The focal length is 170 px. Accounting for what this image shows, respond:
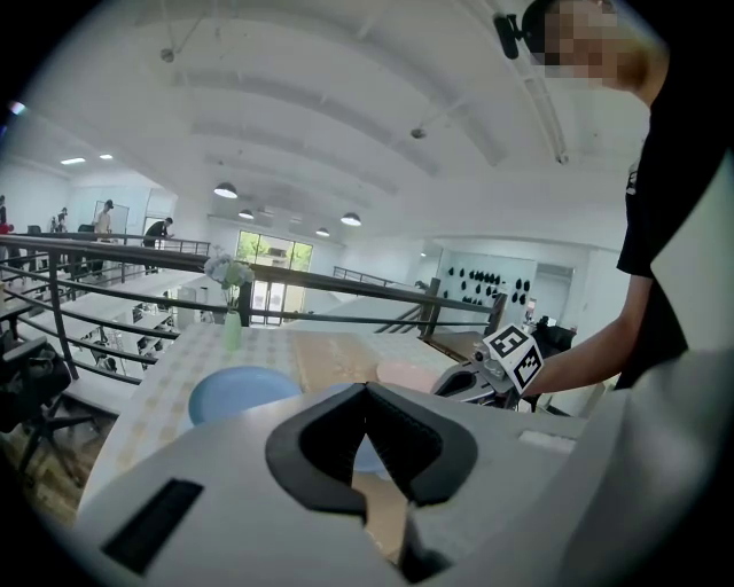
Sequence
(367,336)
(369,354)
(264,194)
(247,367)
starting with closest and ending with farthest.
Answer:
(247,367) → (369,354) → (367,336) → (264,194)

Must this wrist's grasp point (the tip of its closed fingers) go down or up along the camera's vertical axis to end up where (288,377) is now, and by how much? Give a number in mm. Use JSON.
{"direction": "down", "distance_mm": 162}

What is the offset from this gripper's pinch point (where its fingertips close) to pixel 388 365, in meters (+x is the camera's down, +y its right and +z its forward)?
(0.200, 0.075, 0.494)

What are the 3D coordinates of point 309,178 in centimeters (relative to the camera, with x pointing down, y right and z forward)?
(-303.7, -145.3, 386.7)

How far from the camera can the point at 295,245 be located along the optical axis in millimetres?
5523

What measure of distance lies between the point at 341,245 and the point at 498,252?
4603 millimetres

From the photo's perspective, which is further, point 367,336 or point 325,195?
point 325,195

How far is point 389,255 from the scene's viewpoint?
4.71 metres

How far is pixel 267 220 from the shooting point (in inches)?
202.55

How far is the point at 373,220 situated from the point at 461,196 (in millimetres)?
2782

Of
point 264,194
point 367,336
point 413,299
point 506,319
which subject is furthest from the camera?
point 264,194

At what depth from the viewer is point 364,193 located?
4.31 m

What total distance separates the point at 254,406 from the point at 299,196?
5708 mm

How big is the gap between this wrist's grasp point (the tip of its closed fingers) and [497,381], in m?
0.23

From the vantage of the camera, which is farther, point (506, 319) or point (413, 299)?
point (506, 319)

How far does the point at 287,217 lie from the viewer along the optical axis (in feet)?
17.51

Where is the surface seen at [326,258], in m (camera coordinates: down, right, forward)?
(-1.258, -1.323, 5.707)

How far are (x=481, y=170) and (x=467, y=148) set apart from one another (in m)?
0.57

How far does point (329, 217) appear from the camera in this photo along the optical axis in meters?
5.45

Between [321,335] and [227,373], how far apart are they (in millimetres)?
476

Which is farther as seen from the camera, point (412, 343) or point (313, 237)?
point (313, 237)

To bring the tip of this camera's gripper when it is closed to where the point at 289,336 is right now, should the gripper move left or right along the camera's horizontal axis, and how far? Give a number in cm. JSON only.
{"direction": "left", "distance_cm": 33.4}

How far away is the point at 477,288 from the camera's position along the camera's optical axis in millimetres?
4029

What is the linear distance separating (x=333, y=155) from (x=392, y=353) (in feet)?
13.36

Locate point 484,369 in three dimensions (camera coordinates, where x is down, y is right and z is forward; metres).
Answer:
(0.122, 0.196, 0.240)

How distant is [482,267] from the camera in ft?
12.96

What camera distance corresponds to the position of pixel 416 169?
3.13 meters
